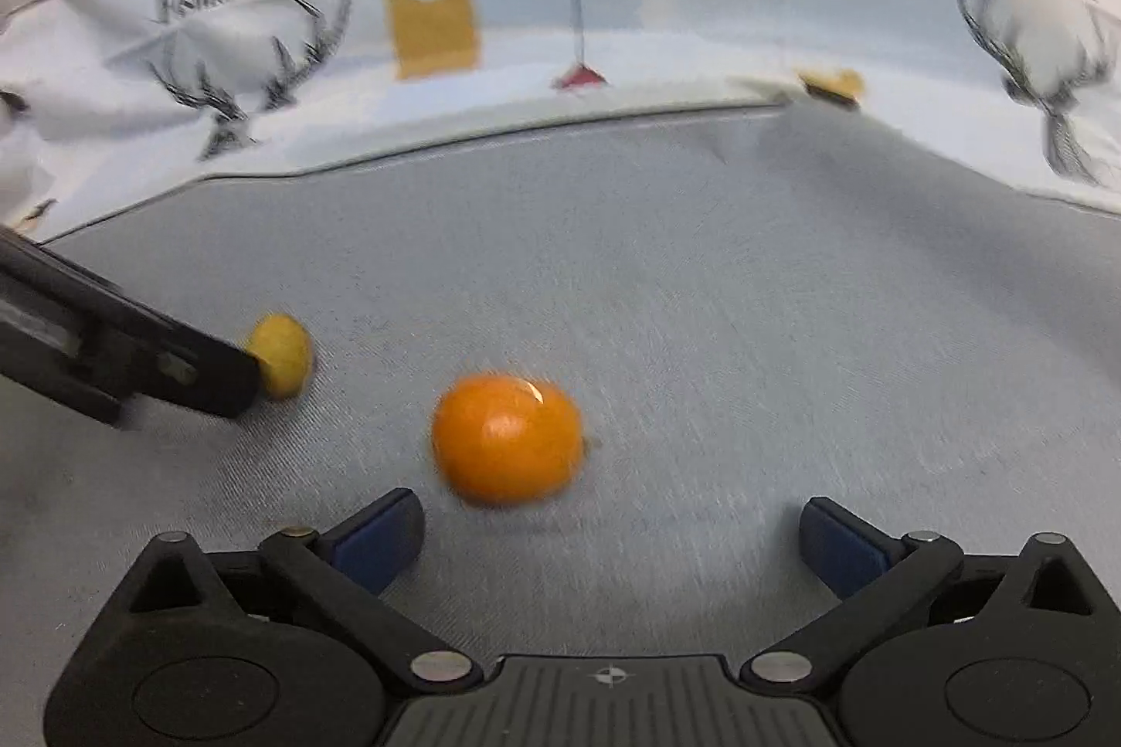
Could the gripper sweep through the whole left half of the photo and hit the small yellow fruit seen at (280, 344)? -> yes
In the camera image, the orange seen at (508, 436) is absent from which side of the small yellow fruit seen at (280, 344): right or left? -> left
